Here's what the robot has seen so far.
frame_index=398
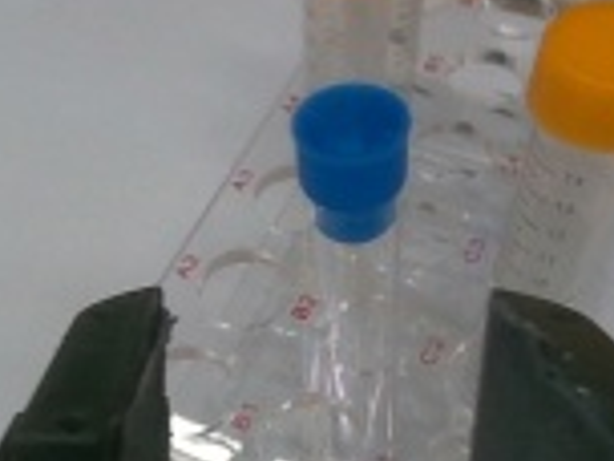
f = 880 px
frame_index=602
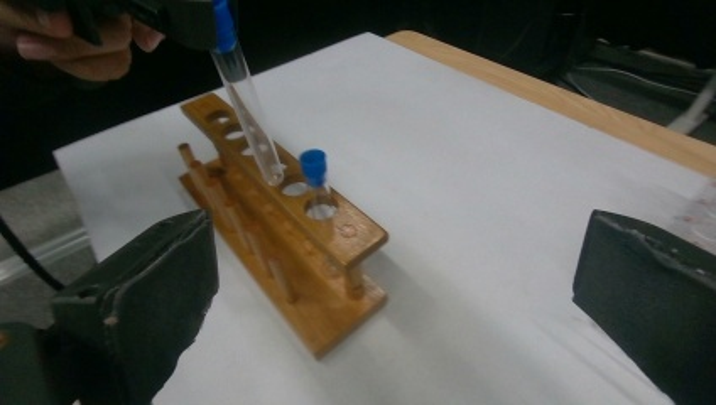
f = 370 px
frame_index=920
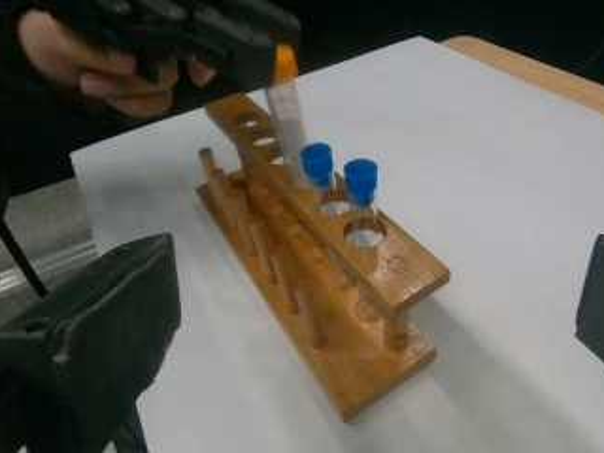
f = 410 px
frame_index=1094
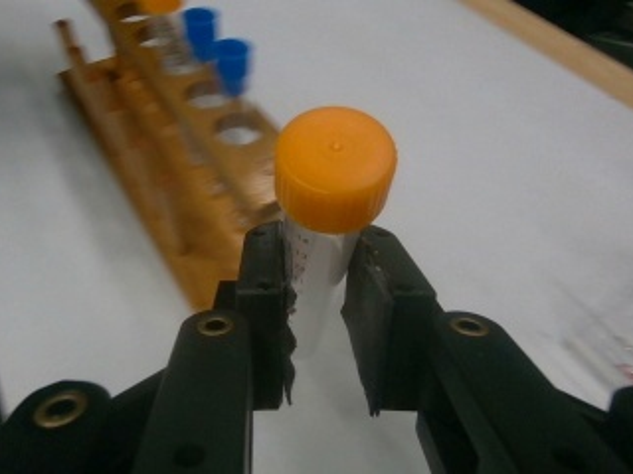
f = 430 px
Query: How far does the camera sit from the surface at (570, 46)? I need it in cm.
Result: The depth is 48.6 cm.
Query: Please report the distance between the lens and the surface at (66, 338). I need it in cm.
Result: Looks like 21.4 cm.
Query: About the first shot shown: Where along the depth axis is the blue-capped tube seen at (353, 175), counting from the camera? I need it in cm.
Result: About 12.3 cm from the camera.
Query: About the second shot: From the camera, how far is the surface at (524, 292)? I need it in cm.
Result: It's about 28.4 cm away.
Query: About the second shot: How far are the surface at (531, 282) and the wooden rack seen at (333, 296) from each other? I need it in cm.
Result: The distance is about 15.7 cm.
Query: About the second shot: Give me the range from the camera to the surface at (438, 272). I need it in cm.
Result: I'd estimate 30.2 cm.
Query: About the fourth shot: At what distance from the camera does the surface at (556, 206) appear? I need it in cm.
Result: Roughly 31.6 cm from the viewpoint.
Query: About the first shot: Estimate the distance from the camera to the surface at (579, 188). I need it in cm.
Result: Maybe 13.6 cm.
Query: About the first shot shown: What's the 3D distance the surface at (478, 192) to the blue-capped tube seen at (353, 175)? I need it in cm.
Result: Around 6.3 cm.
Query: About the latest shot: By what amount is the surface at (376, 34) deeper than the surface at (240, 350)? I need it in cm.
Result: Something like 35.6 cm.
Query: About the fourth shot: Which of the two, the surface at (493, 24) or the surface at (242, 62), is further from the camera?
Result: My answer is the surface at (493, 24).
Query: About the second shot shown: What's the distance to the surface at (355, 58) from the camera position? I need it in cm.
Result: Close to 58.5 cm.
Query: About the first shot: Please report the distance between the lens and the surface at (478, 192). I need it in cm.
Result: About 18.0 cm from the camera.
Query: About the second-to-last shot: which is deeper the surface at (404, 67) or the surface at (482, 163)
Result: Probably the surface at (404, 67).
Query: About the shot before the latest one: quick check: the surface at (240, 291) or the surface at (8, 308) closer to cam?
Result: Closer: the surface at (240, 291)
